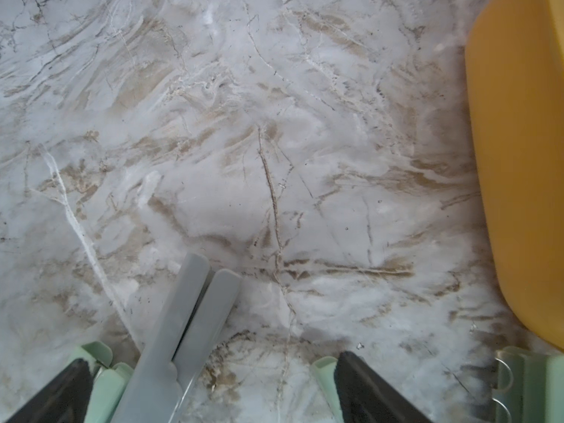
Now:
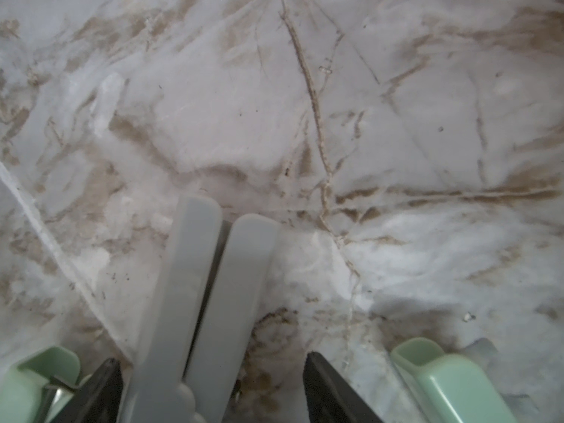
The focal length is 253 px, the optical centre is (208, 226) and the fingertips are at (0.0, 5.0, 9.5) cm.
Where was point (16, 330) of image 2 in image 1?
[67, 330]
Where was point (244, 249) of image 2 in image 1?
[221, 287]
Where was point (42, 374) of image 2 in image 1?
[91, 355]
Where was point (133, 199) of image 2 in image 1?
[158, 250]
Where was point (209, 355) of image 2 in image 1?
[189, 347]
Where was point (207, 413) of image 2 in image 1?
[183, 382]
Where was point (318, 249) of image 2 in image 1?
[271, 293]
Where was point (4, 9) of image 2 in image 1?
[91, 124]
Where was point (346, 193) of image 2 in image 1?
[290, 260]
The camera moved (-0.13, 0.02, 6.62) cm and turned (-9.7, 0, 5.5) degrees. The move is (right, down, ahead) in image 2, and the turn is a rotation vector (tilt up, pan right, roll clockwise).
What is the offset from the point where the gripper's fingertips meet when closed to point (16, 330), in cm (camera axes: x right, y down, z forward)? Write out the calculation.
Match in image 1: (67, 330)
Lens distortion: small
With the camera's turn undone = (67, 330) rotated by (9.7, 0, -5.5) degrees = (83, 295)
Disparity in x = 83 − 16 = 67 px
Pixels from centre = 83 − 208 = -125 px
Depth = (focal length × move right − pixels from centre × move ahead) ÷ disparity = (253 × (-0.13) − (-125) × 6.62) ÷ 67 = (-32.89 − (-827.5)) ÷ 67 = 794.61 ÷ 67 = 11.9 cm
Right of the camera ≈ -9.0 cm
Down from the camera ≈ 4.6 cm
From the fingertips = (right, down, depth) − fingertips = (-9.0, 4.6, 11.9) − (0.0, 5.0, 9.5) = (-9.0, -0.4, 2.4) cm
Would closing now pinch that exact spot? no
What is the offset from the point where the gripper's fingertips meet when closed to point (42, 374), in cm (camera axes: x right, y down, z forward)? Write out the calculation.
Match in image 1: (91, 355)
Lens distortion: small
With the camera's turn undone = (91, 355) rotated by (9.7, 0, -5.5) degrees = (109, 315)
Disparity in x = 109 − 42 = 67 px
Pixels from centre = 109 − 208 = -99 px
Depth = (focal length × move right − pixels from centre × move ahead) ÷ disparity = (253 × (-0.13) − (-99) × 6.62) ÷ 67 = (-32.89 − (-655.38)) ÷ 67 = 622.49 ÷ 67 = 9.3 cm
Right of the camera ≈ -6.1 cm
Down from the camera ≈ 5.1 cm
From the fingertips = (right, down, depth) − fingertips = (-6.1, 5.1, 9.3) − (0.0, 5.0, 9.5) = (-6.1, 0.1, -0.2) cm
Would closing now pinch that exact spot? no
